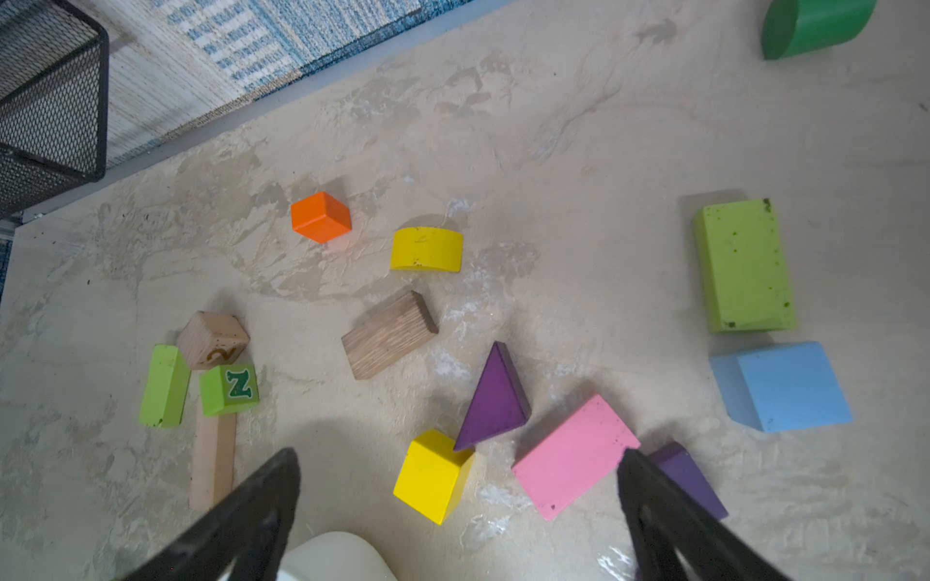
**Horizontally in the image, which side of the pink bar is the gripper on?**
left

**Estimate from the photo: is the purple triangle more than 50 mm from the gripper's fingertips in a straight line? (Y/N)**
Y

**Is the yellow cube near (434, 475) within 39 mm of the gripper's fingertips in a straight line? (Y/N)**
N

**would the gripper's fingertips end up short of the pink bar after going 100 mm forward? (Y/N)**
N

